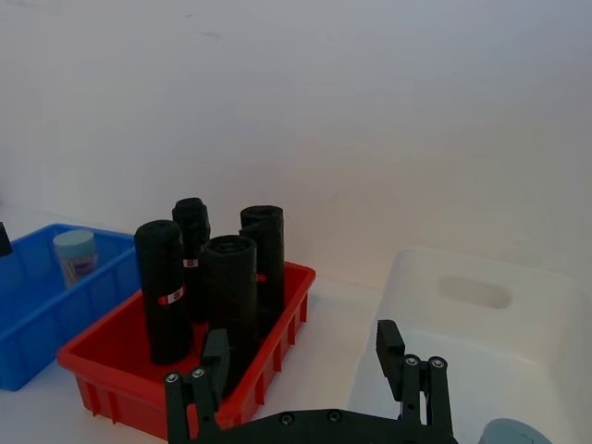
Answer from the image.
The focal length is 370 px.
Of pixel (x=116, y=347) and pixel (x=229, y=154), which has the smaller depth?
pixel (x=116, y=347)
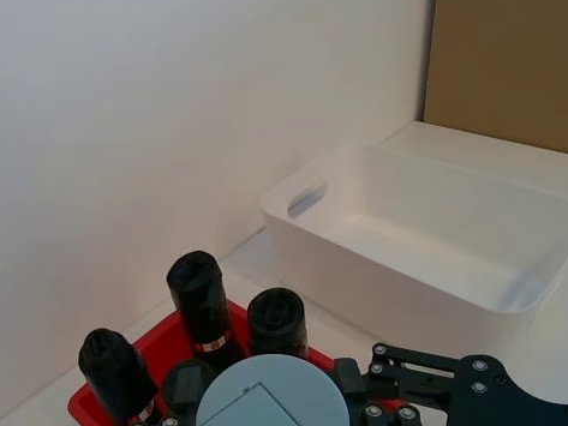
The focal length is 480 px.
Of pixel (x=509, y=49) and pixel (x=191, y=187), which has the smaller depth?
pixel (x=191, y=187)
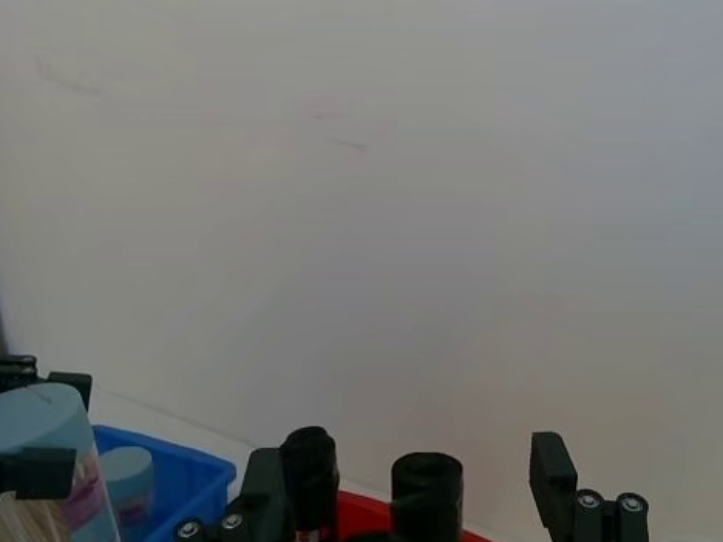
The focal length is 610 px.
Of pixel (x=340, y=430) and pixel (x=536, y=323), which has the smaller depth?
pixel (x=536, y=323)
